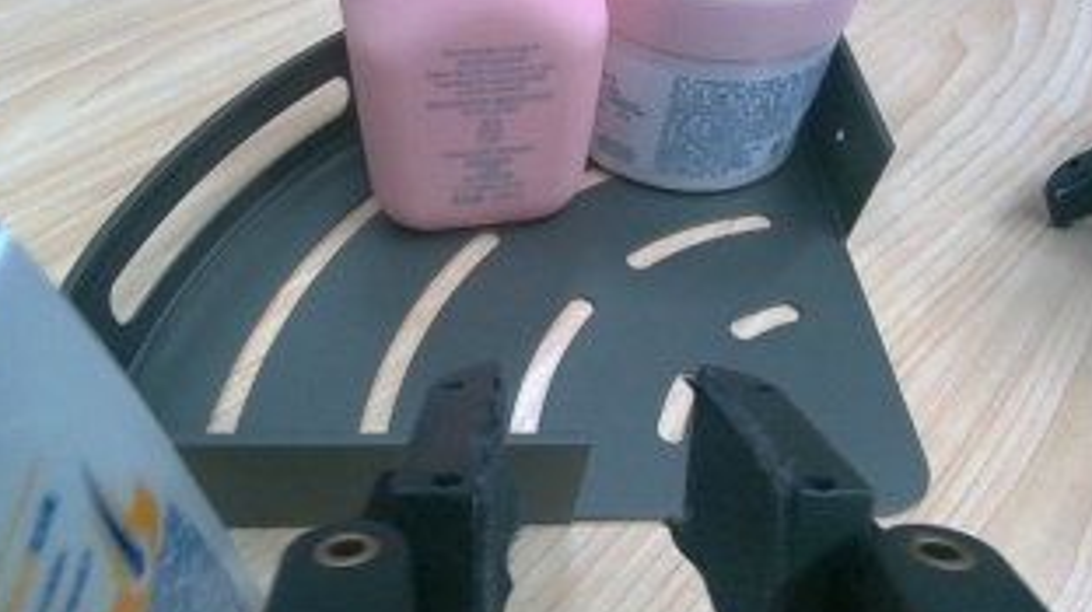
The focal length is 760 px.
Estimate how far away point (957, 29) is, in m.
0.341
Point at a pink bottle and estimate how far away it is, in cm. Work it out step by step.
Pixel: (474, 57)
Edge pixels: (358, 108), (593, 108)
Apparent size = 593 - 358 = 235 px
Actual size ≈ 6.5 cm
Depth = focal length * actual size / apparent size = 760 * 6.5 / 235 = 21.0 cm
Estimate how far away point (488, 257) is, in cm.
24.4
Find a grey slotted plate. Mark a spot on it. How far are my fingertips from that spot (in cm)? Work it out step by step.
Where the fingertips would meet: pixel (593, 456), depth ≈ 11.4 cm
Grey slotted plate: pixel (285, 470), depth ≈ 16.5 cm
Forward = object depth - fingertip depth = 16.5 - 11.4 = 5.1 cm
Right of the fingertips ≈ -6.3 cm
Down from the fingertips ≈ 0.6 cm
Total distance = sqrt(forward^2 + right^2 + down^2) = sqrt(5.1^2 + (-6.3)^2 + 0.6^2) = 8.1 cm
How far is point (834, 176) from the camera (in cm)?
26.1
